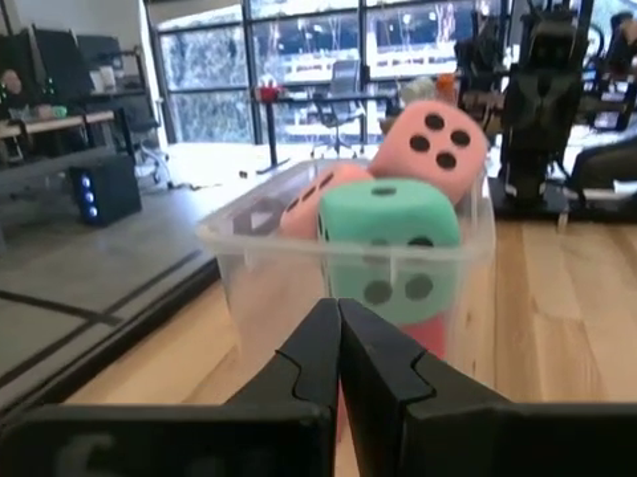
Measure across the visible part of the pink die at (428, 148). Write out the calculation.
Real size: about 7.6 cm
Edge pixels: (392, 130), (478, 173)
Size in the image = sqrt((478 - 392)^2 + (173 - 130)^2) = 96 px
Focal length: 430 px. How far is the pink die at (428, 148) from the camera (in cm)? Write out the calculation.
Depth = focal length * real size / size in the image = 430 * 7.6 / 96 = 34.0 cm
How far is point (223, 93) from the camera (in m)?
5.41
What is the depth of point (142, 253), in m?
2.93
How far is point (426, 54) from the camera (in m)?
4.58
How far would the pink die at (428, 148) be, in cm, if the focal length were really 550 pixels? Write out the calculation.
Depth = focal length * real size / size in the image = 550 * 7.6 / 96 = 43.5 cm
